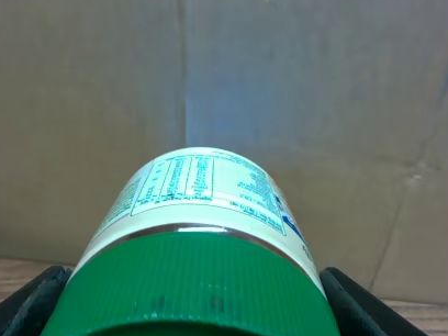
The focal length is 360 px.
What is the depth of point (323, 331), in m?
0.069
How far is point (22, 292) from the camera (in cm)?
7.6
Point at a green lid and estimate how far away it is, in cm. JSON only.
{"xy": [189, 292], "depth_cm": 6.9}
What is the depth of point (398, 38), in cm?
17.6
